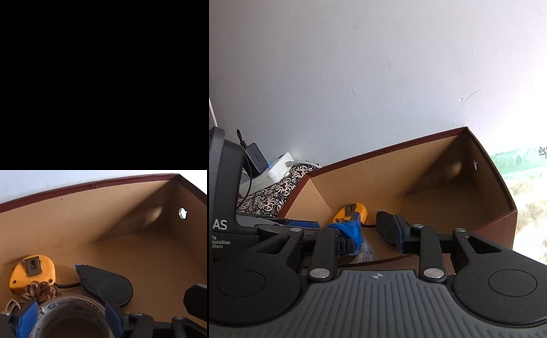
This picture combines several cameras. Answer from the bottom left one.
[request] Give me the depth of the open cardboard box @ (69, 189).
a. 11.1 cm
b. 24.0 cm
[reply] b.
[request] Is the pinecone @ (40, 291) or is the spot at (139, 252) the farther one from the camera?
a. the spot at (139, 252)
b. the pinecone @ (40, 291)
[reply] a.
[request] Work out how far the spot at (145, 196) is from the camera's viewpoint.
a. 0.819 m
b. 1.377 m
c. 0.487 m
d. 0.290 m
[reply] d.
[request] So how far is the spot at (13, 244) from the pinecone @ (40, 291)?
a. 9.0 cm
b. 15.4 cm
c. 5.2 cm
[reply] a.
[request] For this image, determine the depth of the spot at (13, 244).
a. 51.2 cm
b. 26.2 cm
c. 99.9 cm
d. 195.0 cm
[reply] b.
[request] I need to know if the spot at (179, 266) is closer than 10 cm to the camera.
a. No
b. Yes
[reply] a.
